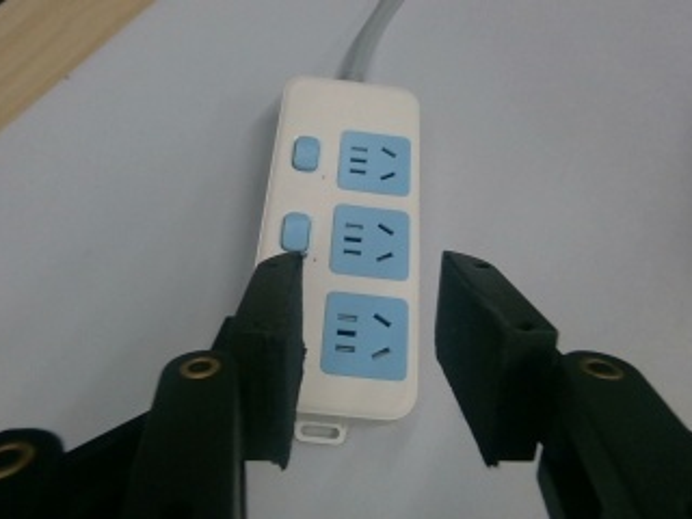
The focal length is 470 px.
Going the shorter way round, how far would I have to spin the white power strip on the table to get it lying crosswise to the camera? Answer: About 86°.
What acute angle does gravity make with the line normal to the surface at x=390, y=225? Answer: About 1°.
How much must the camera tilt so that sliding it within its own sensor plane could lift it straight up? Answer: About 66°.
